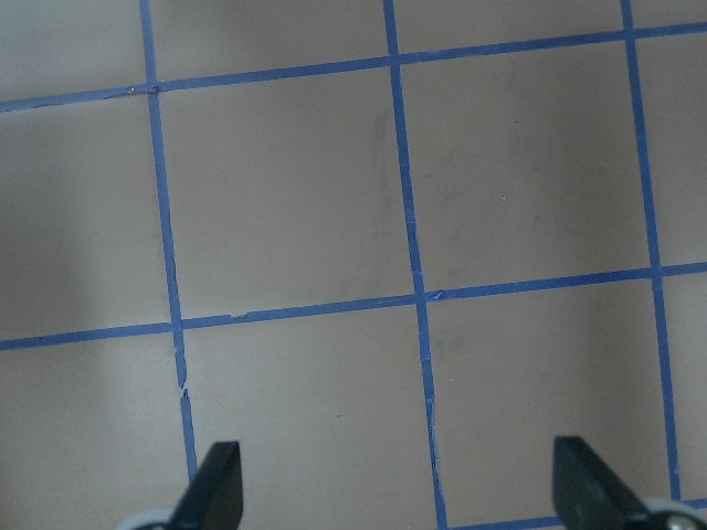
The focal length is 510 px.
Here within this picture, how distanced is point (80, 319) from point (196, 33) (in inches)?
12.05

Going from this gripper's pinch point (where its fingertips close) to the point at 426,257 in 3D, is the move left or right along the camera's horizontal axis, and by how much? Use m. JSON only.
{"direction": "right", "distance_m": 0.059}

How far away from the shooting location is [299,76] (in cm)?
50.7

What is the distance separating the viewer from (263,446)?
51.1cm

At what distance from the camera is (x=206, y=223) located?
0.509 metres

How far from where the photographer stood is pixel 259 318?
0.510m

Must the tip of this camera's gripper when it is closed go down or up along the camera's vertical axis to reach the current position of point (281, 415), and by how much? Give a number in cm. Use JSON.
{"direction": "down", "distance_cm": 9.1}

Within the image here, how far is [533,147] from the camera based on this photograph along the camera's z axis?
50.9 cm

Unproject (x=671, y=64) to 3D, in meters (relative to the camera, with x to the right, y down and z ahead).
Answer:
(0.314, -0.201, 0.507)

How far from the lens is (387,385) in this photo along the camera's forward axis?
1.678 feet

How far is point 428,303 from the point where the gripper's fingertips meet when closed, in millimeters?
356

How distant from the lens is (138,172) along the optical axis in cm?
50.8

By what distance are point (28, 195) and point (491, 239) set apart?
1.514 ft

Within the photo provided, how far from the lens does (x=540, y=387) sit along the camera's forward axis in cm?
51.2

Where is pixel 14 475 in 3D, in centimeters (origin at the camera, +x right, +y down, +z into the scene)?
(-34.0, 20.9, 50.9)

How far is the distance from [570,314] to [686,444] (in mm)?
177

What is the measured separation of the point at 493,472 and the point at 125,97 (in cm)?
52.2

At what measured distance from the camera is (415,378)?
51.1 cm

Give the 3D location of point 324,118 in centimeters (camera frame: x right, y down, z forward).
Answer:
(-3.1, -14.7, 50.8)

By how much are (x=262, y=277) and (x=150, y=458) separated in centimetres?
21.2

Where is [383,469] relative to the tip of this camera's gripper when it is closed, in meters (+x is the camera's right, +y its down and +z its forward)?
(0.017, 0.145, 0.352)

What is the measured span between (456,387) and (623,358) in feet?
0.555
